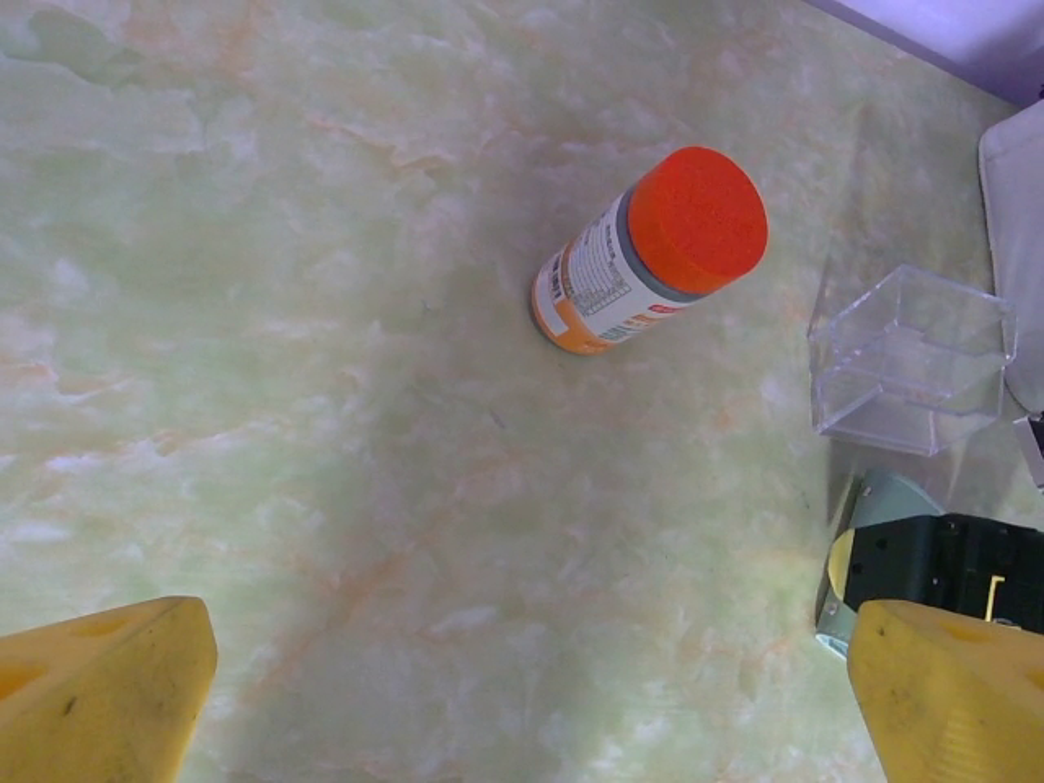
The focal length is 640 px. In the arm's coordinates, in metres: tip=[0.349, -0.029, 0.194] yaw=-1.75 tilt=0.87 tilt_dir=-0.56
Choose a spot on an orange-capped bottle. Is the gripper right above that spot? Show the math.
Orange-capped bottle: at (687, 232)
Spot straight below the gripper: (346, 578)
Gap right in the image ≈ 0.091 m
Gap up in the image ≈ 0.120 m
Image right, in the arm's axes = (cos(yaw), sin(yaw)) = (cos(-1.75), sin(-1.75)) = (-0.178, -0.984)
Image up, in the arm's axes = (-sin(yaw), cos(yaw)) = (0.984, -0.178)
Move = gap right · image right + gap up · image up = 0.091 · (-0.178, -0.984) + 0.120 · (0.984, -0.178) = (0.102, -0.111) m
Goal = tip + move = (0.349, -0.029) + (0.102, -0.111) = (0.451, -0.140) m
Distance to move = √(0.102² + (-0.111)²) = 0.151 m
Lined up (within 0.02 m)? 0.151 ≥ 0.02, so no
